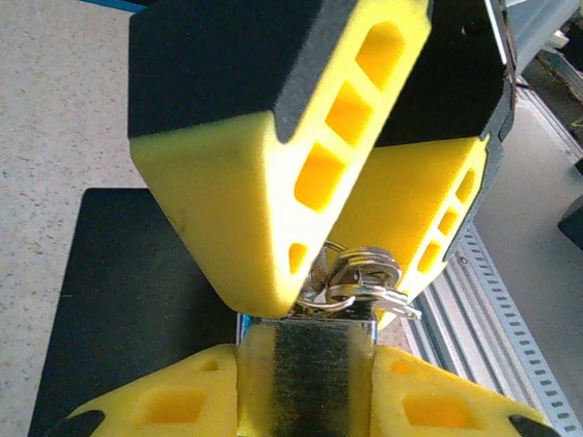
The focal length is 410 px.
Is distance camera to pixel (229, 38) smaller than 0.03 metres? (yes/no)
No.
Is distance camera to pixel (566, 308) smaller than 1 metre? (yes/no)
Yes.
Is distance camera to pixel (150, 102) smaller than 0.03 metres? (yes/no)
No.
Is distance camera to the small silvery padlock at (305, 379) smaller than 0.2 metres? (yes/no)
Yes.
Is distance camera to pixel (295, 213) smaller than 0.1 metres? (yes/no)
Yes.
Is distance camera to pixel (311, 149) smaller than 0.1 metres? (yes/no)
Yes.
